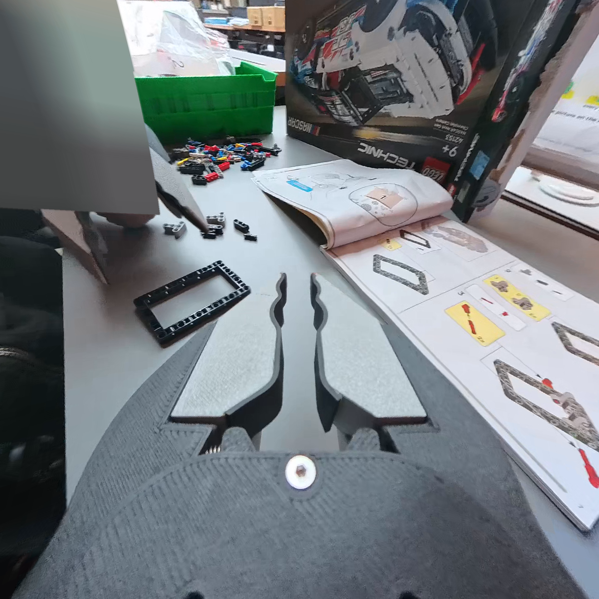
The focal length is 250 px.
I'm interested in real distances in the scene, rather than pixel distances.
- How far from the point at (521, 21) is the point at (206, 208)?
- 39.7 centimetres.
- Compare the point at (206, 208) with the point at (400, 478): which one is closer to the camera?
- The point at (400, 478).
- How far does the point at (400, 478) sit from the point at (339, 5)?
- 56.6 centimetres.
